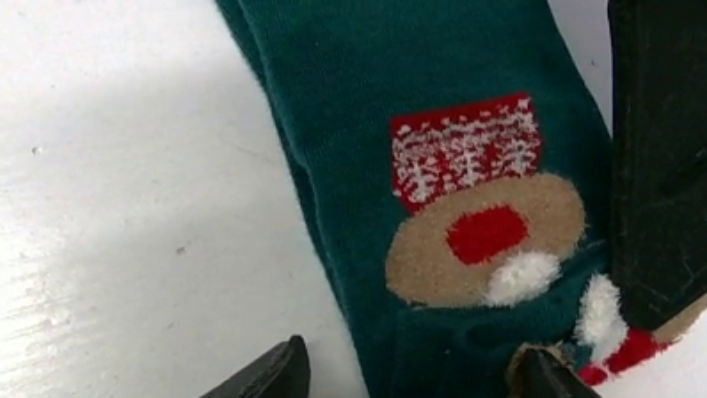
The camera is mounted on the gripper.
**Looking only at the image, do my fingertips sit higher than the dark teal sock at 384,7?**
No.

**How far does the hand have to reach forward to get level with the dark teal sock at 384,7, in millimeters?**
Something like 74 mm.

